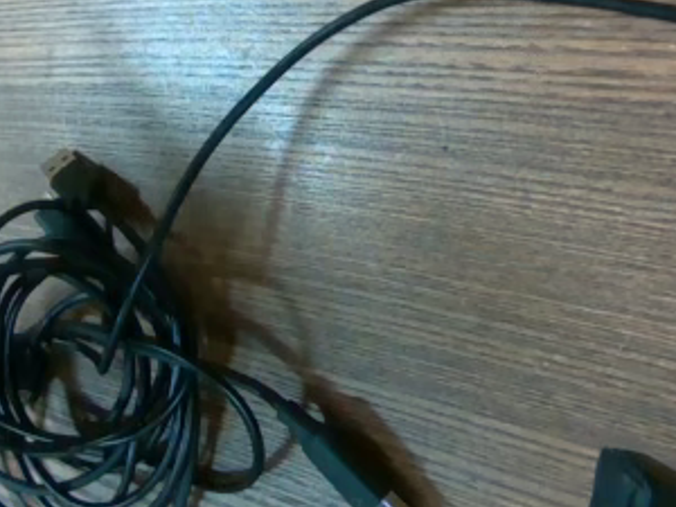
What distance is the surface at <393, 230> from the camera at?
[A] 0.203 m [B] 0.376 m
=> A
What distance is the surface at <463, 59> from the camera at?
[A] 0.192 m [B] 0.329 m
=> A
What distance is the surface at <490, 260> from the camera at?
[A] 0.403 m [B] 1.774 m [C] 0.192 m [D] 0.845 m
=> C
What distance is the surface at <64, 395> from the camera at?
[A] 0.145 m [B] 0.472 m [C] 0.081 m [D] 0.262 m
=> D
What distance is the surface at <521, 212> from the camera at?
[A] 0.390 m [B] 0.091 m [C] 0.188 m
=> C
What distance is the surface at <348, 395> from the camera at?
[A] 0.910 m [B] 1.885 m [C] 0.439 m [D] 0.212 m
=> D
